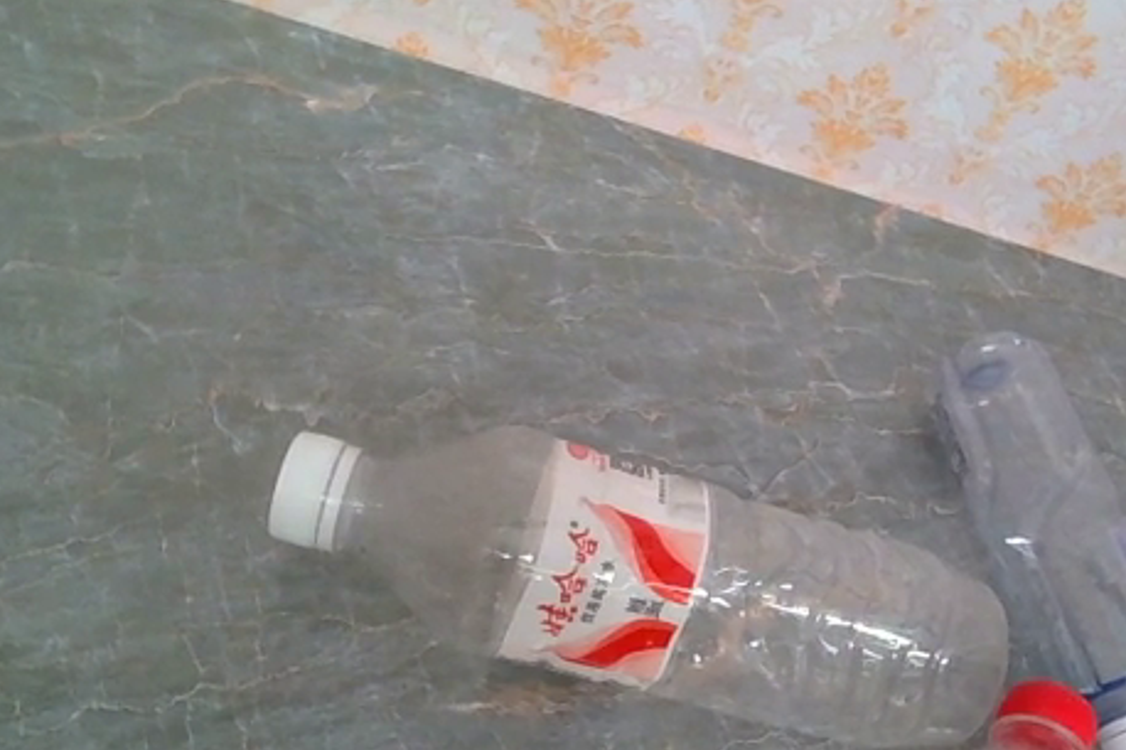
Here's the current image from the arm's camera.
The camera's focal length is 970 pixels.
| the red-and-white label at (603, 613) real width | 0.045 metres |
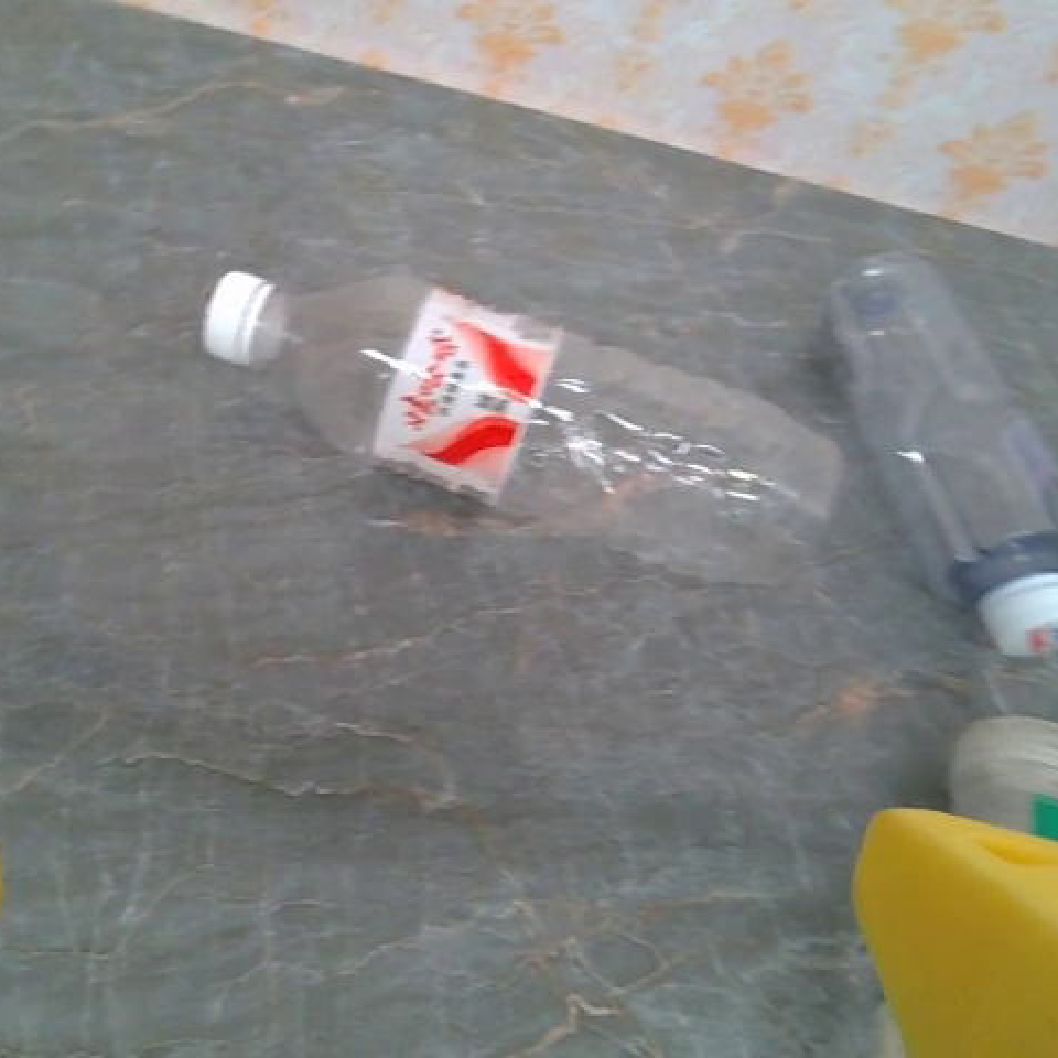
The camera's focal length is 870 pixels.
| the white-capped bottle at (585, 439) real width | 0.064 metres |
